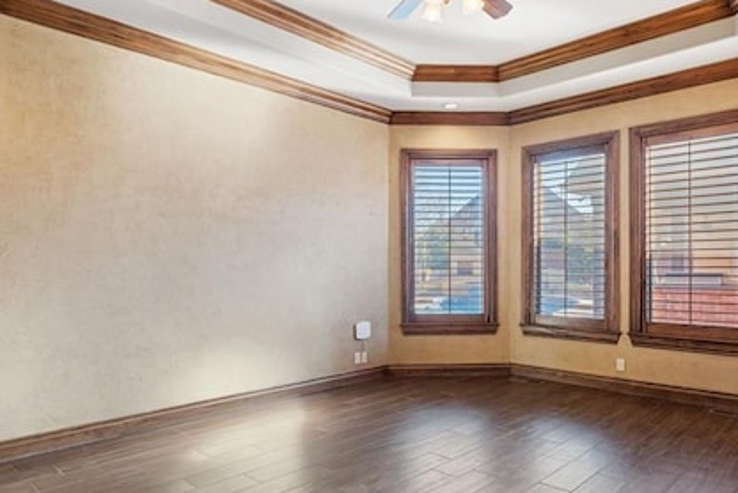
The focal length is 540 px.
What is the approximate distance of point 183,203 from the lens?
14.5 ft

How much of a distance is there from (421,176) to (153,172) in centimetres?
276

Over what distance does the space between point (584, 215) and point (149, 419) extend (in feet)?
14.1

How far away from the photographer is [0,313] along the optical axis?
356 cm

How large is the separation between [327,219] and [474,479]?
306 centimetres

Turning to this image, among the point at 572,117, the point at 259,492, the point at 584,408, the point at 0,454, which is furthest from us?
the point at 572,117

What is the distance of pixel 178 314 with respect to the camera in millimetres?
4335

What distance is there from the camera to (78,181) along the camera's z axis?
391 centimetres

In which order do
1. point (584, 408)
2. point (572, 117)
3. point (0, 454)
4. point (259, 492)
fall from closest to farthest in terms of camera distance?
1. point (259, 492)
2. point (0, 454)
3. point (584, 408)
4. point (572, 117)

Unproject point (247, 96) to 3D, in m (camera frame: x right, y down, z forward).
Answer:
(-1.02, -1.28, 4.85)

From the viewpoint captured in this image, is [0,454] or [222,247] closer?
[0,454]

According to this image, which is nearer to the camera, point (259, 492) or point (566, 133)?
point (259, 492)

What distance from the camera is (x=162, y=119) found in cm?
434

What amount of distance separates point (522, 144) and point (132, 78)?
373 centimetres

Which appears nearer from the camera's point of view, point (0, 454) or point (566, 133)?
point (0, 454)

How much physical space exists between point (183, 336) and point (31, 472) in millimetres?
1314

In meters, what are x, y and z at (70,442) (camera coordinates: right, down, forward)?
(-1.99, 1.33, 3.77)

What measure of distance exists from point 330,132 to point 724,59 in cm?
355

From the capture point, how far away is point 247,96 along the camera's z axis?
4.85 m

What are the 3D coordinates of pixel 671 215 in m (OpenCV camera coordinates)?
(2.76, -0.28, 4.65)

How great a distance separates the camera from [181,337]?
14.3 ft

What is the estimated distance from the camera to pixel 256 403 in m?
4.74

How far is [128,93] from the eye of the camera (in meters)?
4.17
